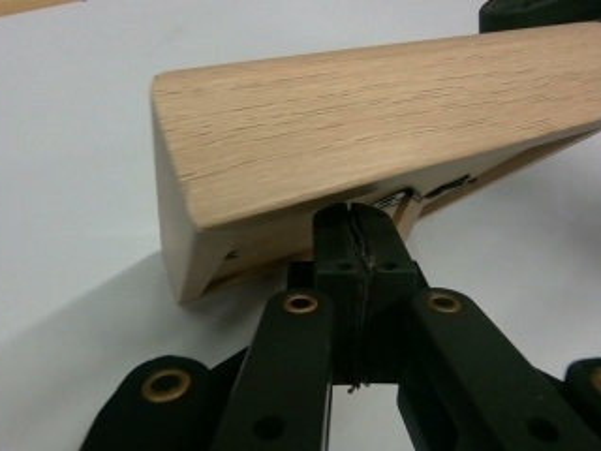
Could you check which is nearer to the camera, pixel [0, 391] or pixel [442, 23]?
Pixel [0, 391]
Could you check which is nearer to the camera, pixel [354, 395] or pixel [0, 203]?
Pixel [354, 395]
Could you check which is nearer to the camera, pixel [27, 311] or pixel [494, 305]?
Pixel [27, 311]
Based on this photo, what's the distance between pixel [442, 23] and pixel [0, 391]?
Approximately 40.9 cm
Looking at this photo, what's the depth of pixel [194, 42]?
Approximately 29.5 cm
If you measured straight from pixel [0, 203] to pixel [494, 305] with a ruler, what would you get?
Approximately 23.4 cm
